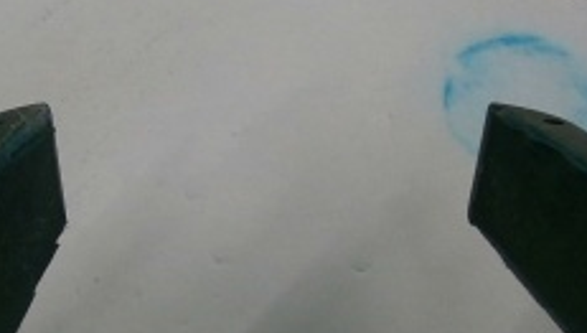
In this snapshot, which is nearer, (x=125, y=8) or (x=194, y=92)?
(x=194, y=92)

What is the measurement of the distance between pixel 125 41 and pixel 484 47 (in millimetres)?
118

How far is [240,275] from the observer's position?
0.462 ft

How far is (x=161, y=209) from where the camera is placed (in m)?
0.153

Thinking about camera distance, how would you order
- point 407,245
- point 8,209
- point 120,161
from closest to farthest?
point 8,209
point 407,245
point 120,161

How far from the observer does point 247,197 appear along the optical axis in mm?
153

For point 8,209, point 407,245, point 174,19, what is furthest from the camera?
point 174,19

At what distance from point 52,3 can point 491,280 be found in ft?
0.591

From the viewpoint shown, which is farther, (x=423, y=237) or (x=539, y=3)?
(x=539, y=3)

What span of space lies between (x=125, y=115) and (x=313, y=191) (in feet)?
0.217

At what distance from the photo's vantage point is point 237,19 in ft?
0.623

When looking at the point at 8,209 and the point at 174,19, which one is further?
the point at 174,19

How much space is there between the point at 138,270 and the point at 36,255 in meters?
0.057

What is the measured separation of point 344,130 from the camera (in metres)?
0.162

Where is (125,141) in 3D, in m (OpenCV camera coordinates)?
(-0.052, -0.008, 0.167)

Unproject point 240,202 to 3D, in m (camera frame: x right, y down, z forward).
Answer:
(-0.015, 0.010, 0.152)

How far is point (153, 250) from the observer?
0.481 ft

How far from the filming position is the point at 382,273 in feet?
0.454

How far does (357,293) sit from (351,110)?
0.183 feet

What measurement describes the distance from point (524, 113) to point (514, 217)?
0.018 meters

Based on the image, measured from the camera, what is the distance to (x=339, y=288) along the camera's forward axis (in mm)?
137

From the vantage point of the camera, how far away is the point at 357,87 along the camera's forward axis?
17.0 cm

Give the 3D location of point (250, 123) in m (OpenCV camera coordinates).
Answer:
(-0.013, -0.013, 0.166)
